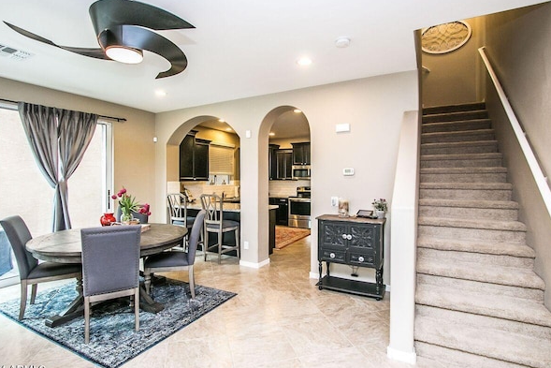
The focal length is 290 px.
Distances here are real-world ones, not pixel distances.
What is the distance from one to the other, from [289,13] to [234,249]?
366 cm

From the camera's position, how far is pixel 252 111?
178 inches

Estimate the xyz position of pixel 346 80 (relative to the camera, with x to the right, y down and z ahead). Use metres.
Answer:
(0.92, -1.32, 3.77)

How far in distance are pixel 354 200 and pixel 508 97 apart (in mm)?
2009

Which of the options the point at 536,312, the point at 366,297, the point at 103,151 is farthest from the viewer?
the point at 103,151

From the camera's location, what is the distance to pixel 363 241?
3.24 m

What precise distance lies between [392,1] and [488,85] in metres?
3.13

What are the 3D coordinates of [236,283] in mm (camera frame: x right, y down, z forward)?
(-512, 1300, 3823)

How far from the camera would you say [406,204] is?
2.18m

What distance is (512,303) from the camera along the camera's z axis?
224 cm

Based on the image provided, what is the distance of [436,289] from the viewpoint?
2511mm

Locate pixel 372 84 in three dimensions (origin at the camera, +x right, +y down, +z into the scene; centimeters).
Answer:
(120, -122, 362)

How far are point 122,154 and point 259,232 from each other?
2.74 meters

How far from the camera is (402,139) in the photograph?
2.87 meters

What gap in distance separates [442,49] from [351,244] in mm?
4522

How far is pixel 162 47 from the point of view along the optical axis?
2.13 meters

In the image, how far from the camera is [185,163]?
20.2 feet

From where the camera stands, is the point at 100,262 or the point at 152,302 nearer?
the point at 100,262

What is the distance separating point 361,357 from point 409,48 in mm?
2761

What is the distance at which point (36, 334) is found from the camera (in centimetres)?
254

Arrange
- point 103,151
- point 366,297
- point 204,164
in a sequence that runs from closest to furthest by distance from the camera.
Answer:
point 366,297 → point 103,151 → point 204,164

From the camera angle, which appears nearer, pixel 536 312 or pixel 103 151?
pixel 536 312

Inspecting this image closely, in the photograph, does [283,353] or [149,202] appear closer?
[283,353]
